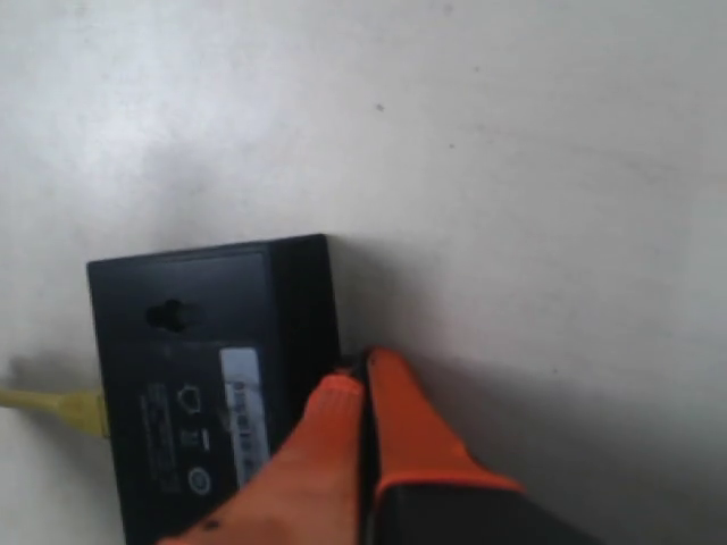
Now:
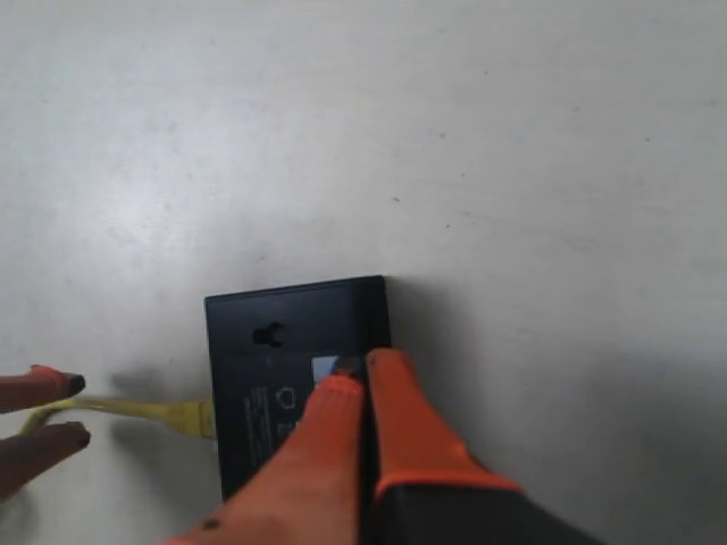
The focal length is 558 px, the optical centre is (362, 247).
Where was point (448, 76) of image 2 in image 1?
out of view
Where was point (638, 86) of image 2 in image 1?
out of view
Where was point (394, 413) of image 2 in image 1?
on the gripper
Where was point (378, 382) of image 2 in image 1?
on the gripper
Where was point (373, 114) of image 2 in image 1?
out of view
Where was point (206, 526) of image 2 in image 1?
on the gripper
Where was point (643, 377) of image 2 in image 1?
out of view
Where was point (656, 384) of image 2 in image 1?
out of view
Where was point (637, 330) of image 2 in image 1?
out of view
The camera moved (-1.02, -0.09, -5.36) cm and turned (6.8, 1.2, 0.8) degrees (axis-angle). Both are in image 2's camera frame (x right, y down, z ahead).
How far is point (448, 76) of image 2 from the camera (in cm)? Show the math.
In image 1: out of view, so can't triangulate
Estimated depth ≈ 18.4 cm
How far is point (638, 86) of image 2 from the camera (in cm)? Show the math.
In image 1: out of view, so can't triangulate
Estimated depth ≈ 16.1 cm
